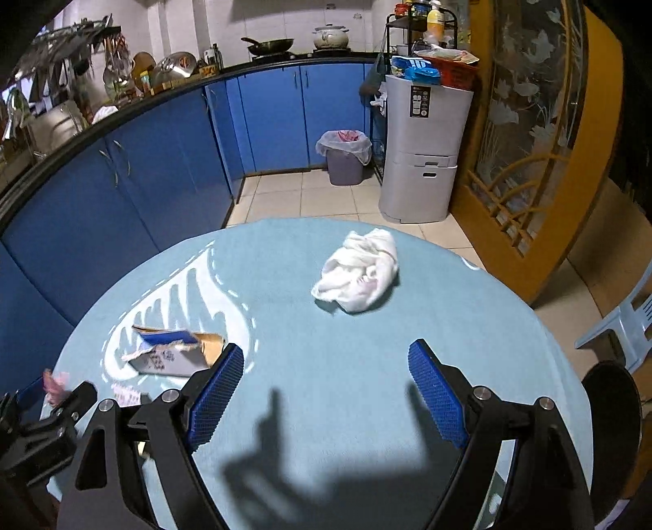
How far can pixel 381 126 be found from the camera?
1.26 m

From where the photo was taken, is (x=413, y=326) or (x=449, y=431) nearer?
(x=449, y=431)

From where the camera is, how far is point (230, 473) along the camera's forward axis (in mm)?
111

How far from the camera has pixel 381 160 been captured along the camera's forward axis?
4.621ft

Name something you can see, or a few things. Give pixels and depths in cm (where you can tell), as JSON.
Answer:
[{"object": "crumpled white tissue", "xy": [361, 271], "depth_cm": 18.3}, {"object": "white appliance", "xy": [424, 151], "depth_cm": 91.2}, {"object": "plastic chair", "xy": [624, 322]}, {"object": "lined grey trash bin", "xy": [345, 157], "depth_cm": 130.5}]

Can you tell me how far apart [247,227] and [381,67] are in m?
1.40

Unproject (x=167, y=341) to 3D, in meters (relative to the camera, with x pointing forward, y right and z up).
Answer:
(0.150, -0.114, -0.047)

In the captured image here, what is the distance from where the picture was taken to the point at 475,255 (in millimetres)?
1030

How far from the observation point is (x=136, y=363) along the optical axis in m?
0.14

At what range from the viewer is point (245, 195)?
148.4 cm

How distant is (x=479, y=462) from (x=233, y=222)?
1414 millimetres

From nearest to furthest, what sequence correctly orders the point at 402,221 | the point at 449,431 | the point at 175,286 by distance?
the point at 449,431 → the point at 175,286 → the point at 402,221

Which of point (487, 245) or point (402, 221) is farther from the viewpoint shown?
point (402, 221)

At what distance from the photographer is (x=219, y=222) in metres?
1.18

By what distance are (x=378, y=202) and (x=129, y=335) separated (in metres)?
1.33

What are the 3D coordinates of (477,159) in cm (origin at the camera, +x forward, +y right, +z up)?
(89.9, 69.6, 54.1)

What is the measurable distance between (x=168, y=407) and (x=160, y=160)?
868 millimetres

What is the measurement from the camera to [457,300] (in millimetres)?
188
